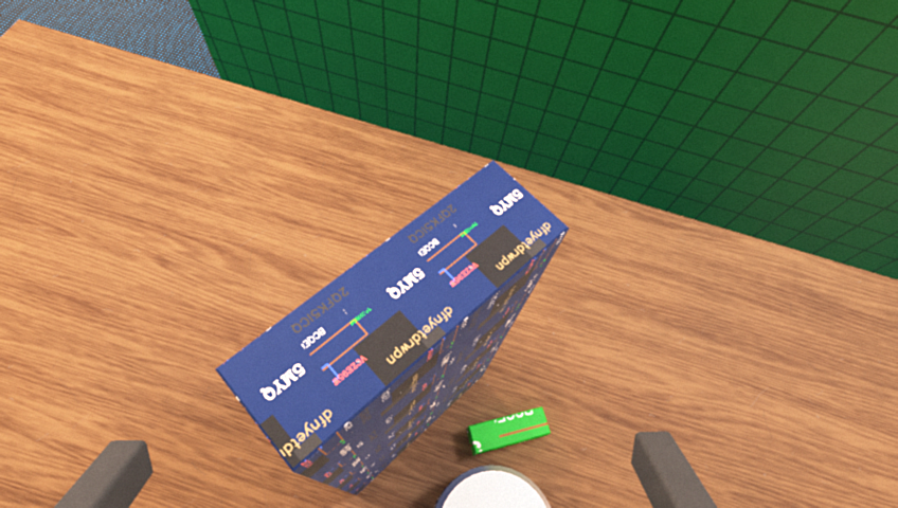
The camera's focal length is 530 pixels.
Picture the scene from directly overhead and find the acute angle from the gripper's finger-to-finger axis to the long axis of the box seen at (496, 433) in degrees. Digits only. 14
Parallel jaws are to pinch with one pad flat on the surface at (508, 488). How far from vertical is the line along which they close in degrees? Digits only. 0
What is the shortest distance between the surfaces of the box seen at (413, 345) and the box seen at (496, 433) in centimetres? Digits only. 2.1
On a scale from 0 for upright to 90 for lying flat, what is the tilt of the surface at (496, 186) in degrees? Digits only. 90
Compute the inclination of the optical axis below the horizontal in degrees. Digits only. 64
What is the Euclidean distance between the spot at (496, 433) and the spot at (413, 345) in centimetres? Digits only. 24.2
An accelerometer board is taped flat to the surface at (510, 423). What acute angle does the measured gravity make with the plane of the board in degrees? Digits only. 90
